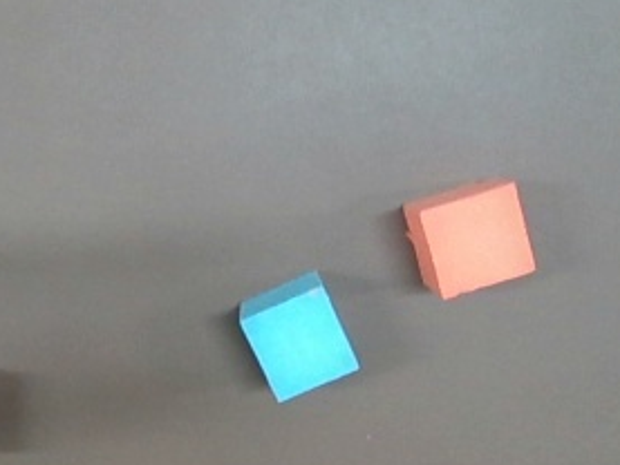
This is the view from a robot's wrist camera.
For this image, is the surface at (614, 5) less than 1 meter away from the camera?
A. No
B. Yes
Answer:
B.
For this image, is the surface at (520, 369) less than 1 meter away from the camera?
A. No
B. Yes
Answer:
B.
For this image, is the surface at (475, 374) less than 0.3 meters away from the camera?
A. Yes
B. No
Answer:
B.
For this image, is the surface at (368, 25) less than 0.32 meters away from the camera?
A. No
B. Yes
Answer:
A.
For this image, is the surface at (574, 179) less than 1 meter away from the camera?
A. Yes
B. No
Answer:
A.
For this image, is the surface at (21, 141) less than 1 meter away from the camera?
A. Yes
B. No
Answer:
A.
